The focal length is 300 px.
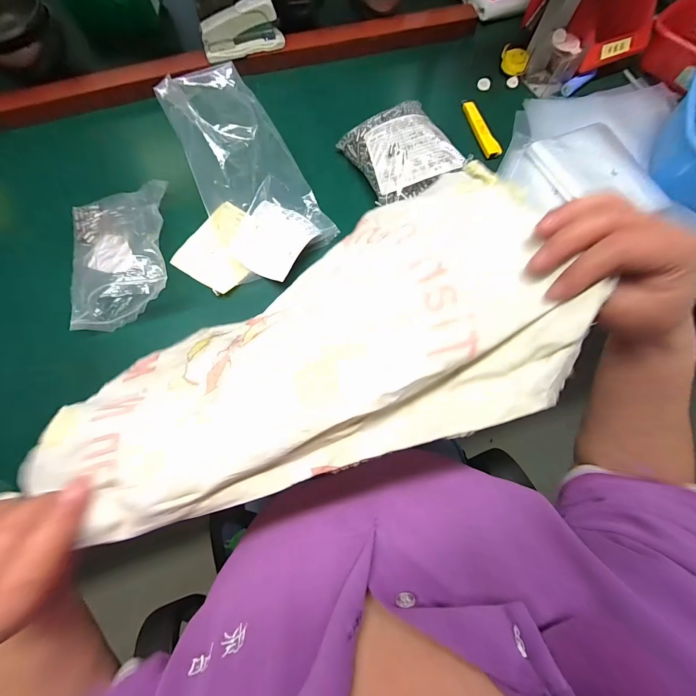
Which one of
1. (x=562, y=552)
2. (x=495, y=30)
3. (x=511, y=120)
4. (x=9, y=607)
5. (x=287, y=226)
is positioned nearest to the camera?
(x=9, y=607)

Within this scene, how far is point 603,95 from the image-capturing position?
0.494 meters

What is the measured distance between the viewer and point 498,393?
192mm

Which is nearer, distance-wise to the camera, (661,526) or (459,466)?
(661,526)

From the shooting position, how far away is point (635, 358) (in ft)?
0.759

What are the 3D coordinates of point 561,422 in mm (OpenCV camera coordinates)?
(308, 108, 429)

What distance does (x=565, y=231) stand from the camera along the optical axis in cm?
19.2

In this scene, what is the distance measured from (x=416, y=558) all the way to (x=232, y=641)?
135 millimetres

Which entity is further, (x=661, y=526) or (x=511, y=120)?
(x=511, y=120)

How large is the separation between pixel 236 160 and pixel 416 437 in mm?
407

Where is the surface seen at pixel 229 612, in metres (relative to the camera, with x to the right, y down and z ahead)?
(-0.086, 0.192, 0.216)

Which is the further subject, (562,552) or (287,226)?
(287,226)

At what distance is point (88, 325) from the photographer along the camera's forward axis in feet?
1.184

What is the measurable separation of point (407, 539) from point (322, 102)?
0.604 m

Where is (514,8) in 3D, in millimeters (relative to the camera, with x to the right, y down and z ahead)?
(288, -589, 516)

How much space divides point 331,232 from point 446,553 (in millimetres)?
371

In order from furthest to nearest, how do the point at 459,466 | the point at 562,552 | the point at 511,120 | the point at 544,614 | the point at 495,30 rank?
the point at 495,30 > the point at 511,120 > the point at 459,466 > the point at 562,552 > the point at 544,614

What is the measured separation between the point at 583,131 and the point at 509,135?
9.8 centimetres

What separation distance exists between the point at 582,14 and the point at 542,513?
0.686 m

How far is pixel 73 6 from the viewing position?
0.481 metres

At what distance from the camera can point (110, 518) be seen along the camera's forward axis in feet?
0.546

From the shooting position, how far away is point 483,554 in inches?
8.53

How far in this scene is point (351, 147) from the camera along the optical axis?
0.429 m
